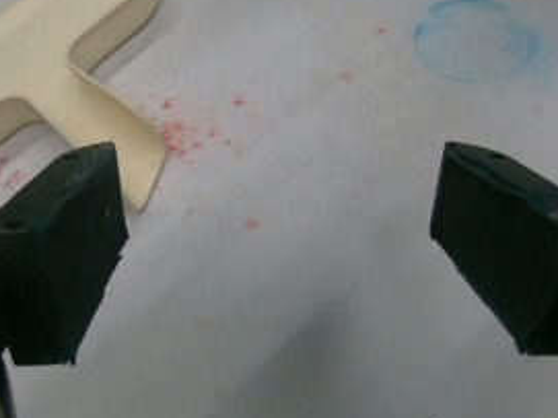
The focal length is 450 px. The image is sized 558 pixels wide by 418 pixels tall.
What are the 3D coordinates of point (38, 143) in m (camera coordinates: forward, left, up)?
(0.196, 0.110, 0.030)

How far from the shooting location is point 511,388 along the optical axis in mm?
124

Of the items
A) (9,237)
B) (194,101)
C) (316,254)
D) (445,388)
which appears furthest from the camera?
(194,101)

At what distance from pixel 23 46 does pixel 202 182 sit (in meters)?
0.146

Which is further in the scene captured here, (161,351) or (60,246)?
(161,351)

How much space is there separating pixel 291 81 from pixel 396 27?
5.1 centimetres

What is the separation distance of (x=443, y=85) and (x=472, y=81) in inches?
0.42

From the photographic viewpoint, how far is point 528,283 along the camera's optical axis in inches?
3.24

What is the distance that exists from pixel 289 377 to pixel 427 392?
0.127 feet

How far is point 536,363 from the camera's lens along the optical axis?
12.6cm

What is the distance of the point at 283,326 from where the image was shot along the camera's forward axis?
0.141 meters

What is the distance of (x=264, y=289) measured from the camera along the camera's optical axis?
0.148 metres

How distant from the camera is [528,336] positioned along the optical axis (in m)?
0.083

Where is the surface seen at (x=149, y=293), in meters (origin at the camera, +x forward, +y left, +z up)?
(0.153, 0.045, -0.029)

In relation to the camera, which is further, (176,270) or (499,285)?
(176,270)

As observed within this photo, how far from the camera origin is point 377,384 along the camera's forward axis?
0.129 metres

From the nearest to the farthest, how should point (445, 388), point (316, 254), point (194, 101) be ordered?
point (445, 388)
point (316, 254)
point (194, 101)

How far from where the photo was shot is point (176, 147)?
0.596ft

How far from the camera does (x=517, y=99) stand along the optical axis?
16.6cm

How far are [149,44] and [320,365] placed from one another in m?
0.169

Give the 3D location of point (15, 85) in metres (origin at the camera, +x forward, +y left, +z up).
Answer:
(0.218, 0.134, 0.063)

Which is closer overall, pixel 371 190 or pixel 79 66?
pixel 371 190
